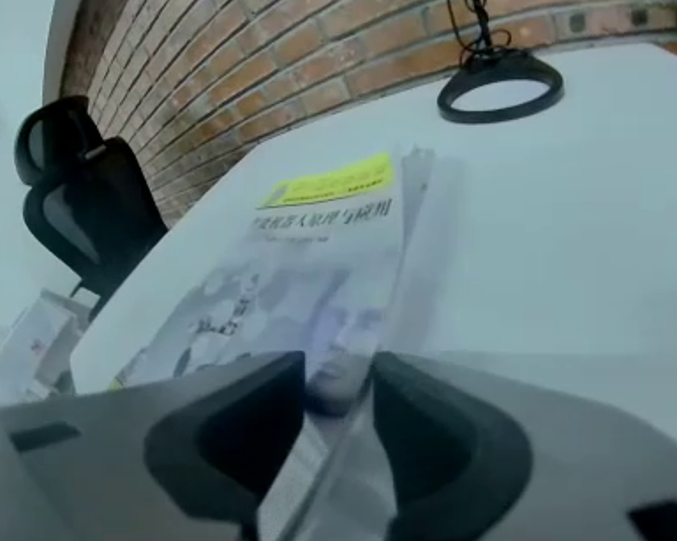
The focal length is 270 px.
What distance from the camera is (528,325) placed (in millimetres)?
106

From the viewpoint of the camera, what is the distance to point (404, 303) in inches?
5.70

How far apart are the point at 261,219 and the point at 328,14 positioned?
15.68 inches

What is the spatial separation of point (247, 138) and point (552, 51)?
69.1 cm

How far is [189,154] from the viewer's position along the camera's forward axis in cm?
77.1

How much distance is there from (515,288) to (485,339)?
0.100ft

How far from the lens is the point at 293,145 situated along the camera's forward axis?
44.5cm

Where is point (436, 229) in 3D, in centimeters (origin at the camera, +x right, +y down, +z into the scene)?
(6.4, -2.5, 16.6)

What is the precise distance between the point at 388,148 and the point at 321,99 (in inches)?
12.24

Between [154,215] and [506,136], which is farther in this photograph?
[154,215]

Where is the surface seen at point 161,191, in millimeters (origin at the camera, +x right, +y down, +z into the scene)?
(-836, -343, 1068)

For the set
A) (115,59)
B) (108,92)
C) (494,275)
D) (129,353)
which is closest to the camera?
(494,275)

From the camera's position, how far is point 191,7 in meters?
0.360

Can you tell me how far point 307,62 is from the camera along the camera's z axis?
1.353 ft

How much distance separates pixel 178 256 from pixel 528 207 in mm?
396

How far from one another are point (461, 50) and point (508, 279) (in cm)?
41.1

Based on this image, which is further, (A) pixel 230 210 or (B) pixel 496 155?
(A) pixel 230 210

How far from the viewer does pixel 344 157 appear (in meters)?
0.300

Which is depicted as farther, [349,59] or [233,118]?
[233,118]

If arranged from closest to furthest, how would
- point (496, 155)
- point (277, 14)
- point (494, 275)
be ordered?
point (494, 275) < point (496, 155) < point (277, 14)

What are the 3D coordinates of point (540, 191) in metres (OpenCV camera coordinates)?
(0.130, -0.046, 0.141)

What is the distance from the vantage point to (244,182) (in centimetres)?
42.5

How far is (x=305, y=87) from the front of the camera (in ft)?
1.502
